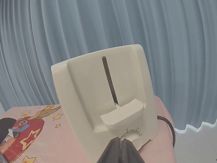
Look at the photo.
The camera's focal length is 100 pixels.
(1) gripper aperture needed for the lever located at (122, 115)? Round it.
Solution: Something like 2cm.
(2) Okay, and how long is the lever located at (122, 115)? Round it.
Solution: Looks like 5cm.
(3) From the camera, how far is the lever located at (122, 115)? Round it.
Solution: It's roughly 11cm from the lens.
